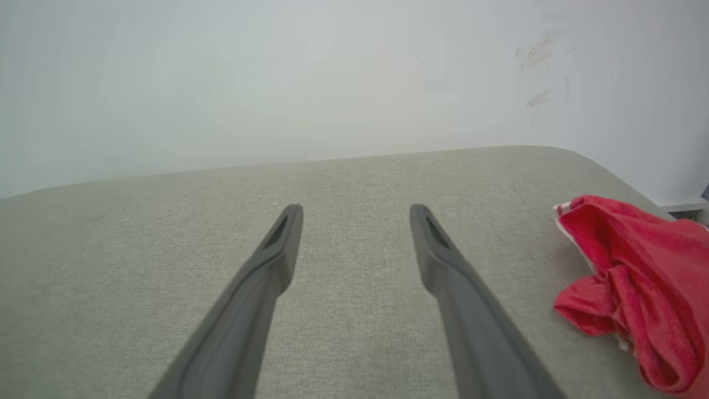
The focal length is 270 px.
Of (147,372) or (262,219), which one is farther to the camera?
(262,219)

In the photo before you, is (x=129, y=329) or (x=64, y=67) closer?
(x=129, y=329)

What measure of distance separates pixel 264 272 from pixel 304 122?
1.763 feet

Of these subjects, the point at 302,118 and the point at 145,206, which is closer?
the point at 145,206

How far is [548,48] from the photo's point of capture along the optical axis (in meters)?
0.479

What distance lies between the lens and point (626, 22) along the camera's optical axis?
0.443m

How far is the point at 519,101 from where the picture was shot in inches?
21.03

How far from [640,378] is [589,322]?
0.040 m

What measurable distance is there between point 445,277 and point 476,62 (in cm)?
54.1

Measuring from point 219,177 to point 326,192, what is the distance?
0.640ft

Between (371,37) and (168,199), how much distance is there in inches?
16.77

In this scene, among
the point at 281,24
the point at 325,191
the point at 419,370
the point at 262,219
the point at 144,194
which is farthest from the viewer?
the point at 281,24

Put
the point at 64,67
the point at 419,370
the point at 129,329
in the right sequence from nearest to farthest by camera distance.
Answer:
the point at 419,370 < the point at 129,329 < the point at 64,67

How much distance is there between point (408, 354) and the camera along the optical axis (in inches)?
7.12

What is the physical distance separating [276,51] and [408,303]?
495mm

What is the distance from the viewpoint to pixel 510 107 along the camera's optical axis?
54.1cm

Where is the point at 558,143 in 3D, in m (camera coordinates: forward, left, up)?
(0.575, -0.441, 0.114)

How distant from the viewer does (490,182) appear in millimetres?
333

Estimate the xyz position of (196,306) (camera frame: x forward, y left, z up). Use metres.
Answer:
(0.223, 0.132, -0.092)

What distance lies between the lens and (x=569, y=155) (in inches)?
15.87

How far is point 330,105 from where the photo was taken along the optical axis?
0.555 meters

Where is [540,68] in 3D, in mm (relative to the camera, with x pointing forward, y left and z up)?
(498, -350, 240)

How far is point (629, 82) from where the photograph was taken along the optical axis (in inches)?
19.54
